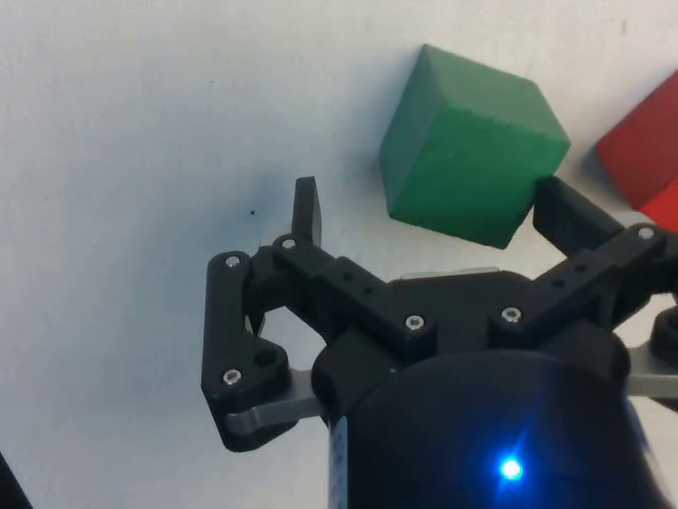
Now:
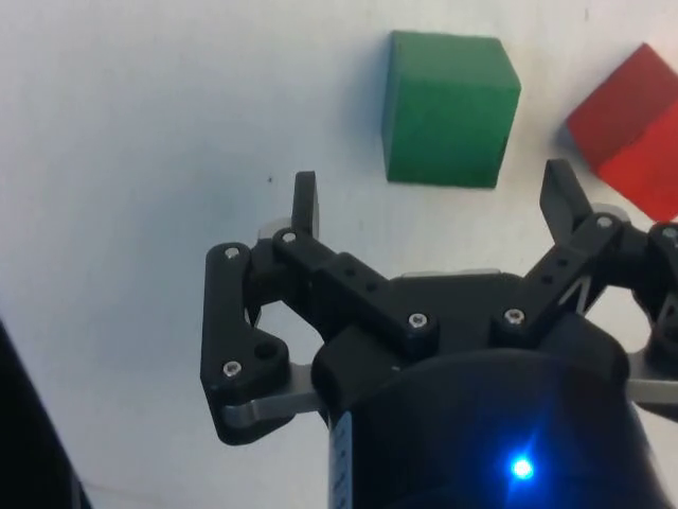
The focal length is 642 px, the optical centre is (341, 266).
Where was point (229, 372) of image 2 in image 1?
moved
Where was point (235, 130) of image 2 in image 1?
[213, 159]
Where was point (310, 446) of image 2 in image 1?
[301, 497]
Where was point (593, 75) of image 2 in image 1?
[628, 96]
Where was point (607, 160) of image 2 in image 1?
[650, 197]
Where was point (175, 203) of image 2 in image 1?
[144, 240]
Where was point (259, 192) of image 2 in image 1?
[241, 227]
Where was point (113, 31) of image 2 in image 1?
[67, 45]
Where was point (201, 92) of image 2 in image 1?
[173, 116]
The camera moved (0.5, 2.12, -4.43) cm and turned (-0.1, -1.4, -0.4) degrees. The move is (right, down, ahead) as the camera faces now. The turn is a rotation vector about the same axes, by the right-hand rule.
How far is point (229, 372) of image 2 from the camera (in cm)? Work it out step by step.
Same point in image 1: it moved, so can't triangulate
Depth by eye: about 14.3 cm
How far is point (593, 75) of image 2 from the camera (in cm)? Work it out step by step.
Same point in image 1: (628, 96)
Lens distortion: small
With the camera's turn undone = (628, 96) rotated by (0.1, 1.4, 0.4) degrees = (648, 95)
Parallax in x = 648 - 593 = 55 px
Pixels from centre = 648 - 341 = 307 px
Depth = (focal length * move right - pixels from centre * move ahead) / parallax = (642 * 0.5 - 307 * (-4.43)) / 55 = (321 - (-1360.01)) / 55 = 1681.01 / 55 = 30.6 cm
